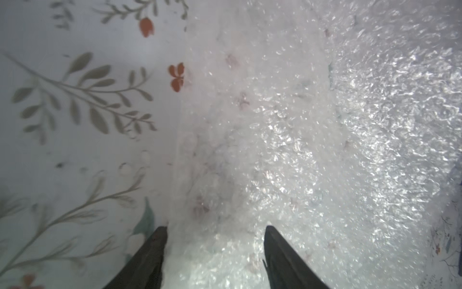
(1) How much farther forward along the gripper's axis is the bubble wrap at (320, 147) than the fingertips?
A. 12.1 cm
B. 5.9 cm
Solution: B
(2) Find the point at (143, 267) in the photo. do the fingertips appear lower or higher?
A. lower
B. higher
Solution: B
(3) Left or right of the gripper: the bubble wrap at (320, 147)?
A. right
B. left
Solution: A
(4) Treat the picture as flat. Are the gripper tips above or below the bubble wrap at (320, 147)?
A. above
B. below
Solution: B
